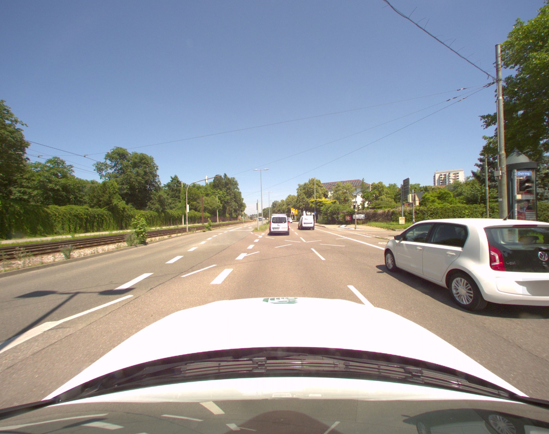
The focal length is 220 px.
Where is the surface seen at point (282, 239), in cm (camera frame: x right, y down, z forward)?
(53, 154, 1520)

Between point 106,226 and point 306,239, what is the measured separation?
27421mm

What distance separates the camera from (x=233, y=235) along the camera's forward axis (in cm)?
1914

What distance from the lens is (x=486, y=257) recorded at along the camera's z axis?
10.3ft

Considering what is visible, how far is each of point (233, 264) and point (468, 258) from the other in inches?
228

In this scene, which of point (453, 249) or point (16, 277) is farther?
point (16, 277)

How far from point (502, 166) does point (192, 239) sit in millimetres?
19961

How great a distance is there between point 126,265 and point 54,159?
28.1 metres

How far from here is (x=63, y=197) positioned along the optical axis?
2667 centimetres

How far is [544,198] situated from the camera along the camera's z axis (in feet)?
86.3

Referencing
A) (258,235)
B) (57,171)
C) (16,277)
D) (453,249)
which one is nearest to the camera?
(453,249)

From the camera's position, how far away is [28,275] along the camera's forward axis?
21.7 feet

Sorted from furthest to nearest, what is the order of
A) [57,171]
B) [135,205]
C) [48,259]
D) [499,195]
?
[135,205] → [57,171] → [499,195] → [48,259]

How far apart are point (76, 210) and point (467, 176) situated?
206 feet

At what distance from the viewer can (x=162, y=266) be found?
728 cm

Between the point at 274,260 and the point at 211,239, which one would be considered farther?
the point at 211,239

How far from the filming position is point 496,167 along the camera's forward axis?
11876mm

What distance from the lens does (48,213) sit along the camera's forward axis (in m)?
21.1

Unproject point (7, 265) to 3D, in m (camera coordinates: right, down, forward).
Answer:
(-9.10, 1.64, 7.48)

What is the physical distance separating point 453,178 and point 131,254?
53.1 meters

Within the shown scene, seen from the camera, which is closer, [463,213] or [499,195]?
[499,195]

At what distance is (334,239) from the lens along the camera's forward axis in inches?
569

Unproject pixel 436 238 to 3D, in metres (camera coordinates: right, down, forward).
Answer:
(3.23, 0.43, 4.25)
